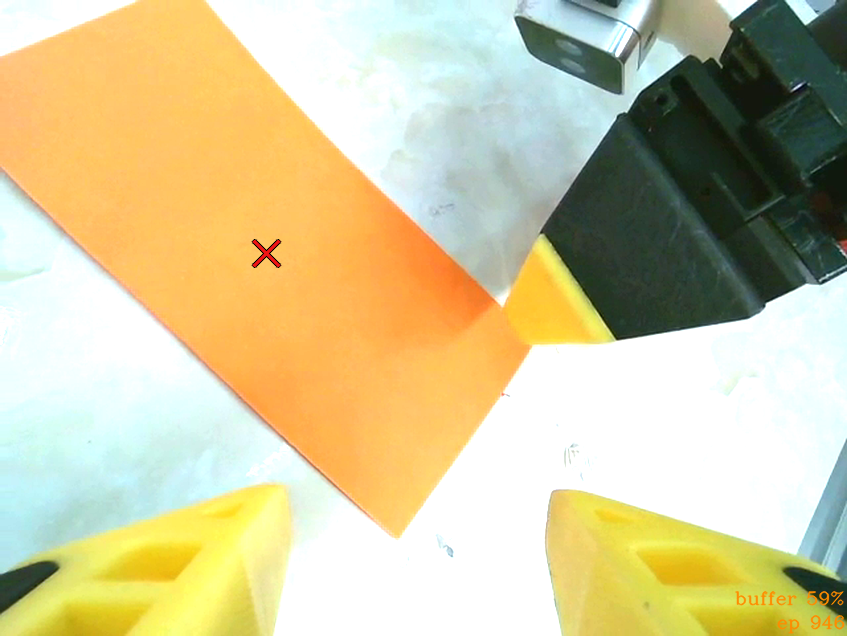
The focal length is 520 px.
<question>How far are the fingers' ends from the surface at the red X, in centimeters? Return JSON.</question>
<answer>{"estimate_cm": 11.8}</answer>
